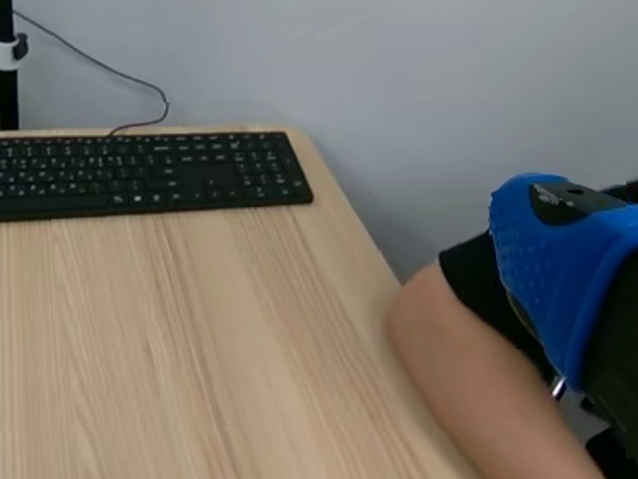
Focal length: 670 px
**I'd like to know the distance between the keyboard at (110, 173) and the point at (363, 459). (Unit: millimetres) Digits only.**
368

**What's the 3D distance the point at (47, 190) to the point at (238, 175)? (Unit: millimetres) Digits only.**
197

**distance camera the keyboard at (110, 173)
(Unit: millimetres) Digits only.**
669

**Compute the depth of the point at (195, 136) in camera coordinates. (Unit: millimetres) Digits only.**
743

